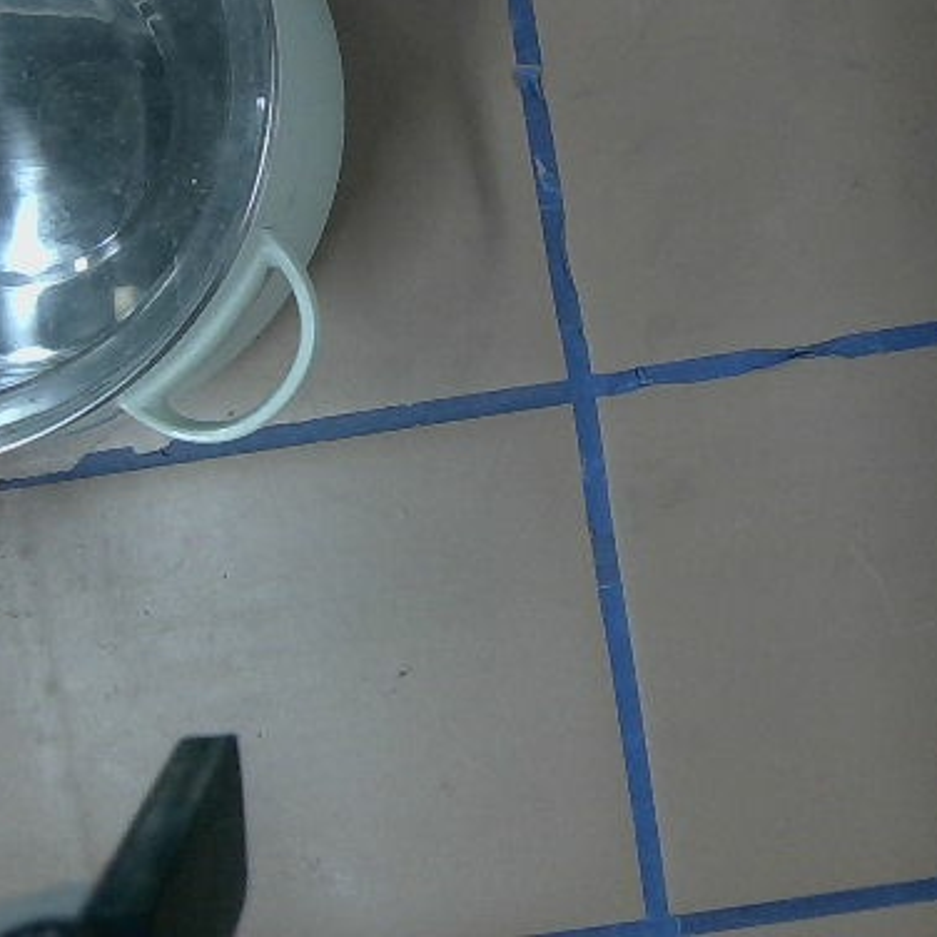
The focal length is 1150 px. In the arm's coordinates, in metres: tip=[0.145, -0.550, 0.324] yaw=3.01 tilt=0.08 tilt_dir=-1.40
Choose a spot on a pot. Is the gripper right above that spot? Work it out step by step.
Pot: at (23, 66)
Spot straight below the gripper: (552, 462)
Offset right in the image ≈ -0.184 m
Offset up in the image ≈ 0.152 m
Image right, in the arm's axes = (cos(yaw), sin(yaw)) = (cos(3.01), sin(3.01)) = (-0.991, 0.131)
Image up, in the arm's axes = (-sin(yaw), cos(yaw)) = (-0.131, -0.991)
Move = offset right × image right + offset up × image up = -0.184 × (-0.991, 0.131) + 0.152 × (-0.131, -0.991) = (0.162, -0.175) m
Goal = tip + move = (0.145, -0.550) + (0.162, -0.175) = (0.307, -0.725) m
Length of the move = √(0.162² + (-0.175)²) = 0.238 m
Lined up (within 0.02 m)? 0.238 ≥ 0.02, so no
